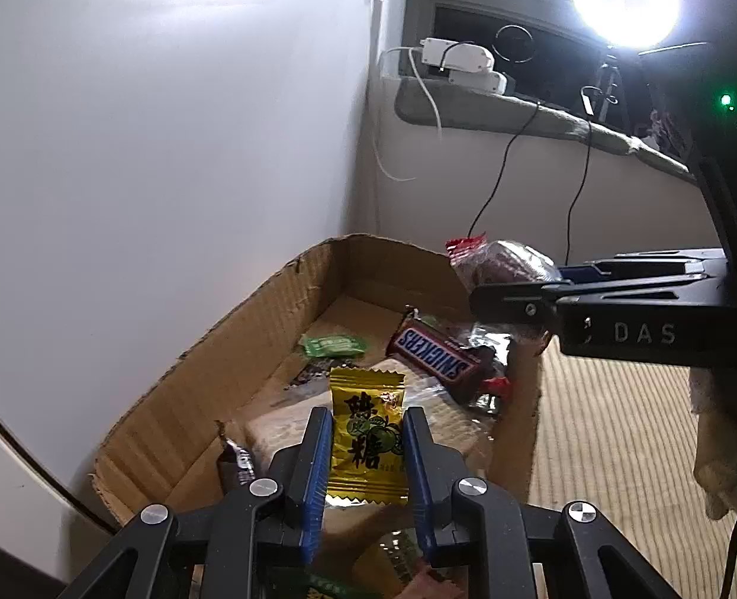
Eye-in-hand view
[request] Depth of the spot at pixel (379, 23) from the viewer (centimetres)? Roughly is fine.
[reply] 46 centimetres
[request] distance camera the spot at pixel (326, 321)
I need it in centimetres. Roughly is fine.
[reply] 29 centimetres
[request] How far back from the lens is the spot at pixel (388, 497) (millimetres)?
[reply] 101 millimetres
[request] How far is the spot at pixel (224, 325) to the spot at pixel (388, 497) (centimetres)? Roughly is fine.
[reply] 13 centimetres
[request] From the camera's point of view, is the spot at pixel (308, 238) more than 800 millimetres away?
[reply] No
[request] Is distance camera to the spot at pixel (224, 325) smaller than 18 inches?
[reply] Yes
